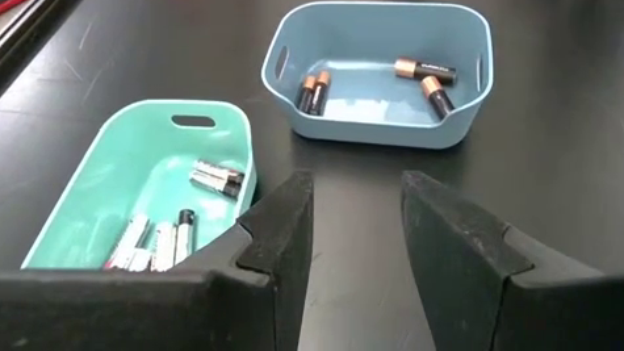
To keep the part of the teal tray seen at (92,205) in the shot while discarding one half, left or right, which half goes? Return JSON. Answer: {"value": "right"}
If you counted objects on each side of the photo's vertical midline, which side's count, right or left, would leave out the teal tray seen at (92,205)? Return JSON. Answer: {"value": "right"}
